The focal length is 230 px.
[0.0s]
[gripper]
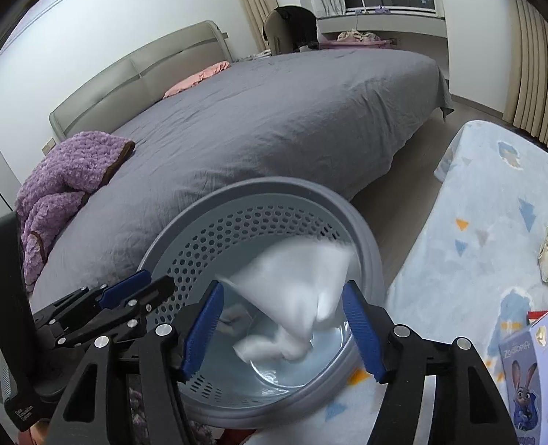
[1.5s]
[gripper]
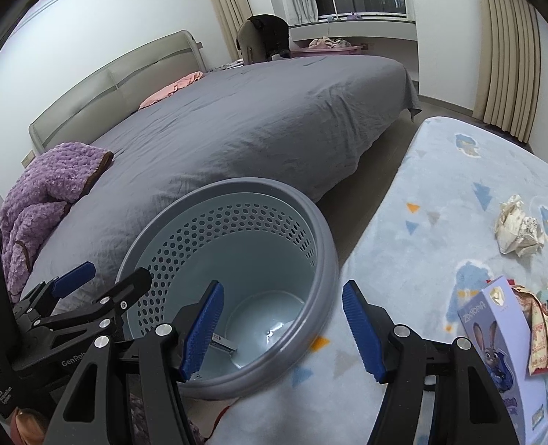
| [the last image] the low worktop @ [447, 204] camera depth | 20.8 centimetres |
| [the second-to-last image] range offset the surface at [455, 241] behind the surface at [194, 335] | 8.7 centimetres |
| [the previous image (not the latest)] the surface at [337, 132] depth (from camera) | 44.2 centimetres |
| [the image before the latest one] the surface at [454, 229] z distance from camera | 16.9 centimetres |
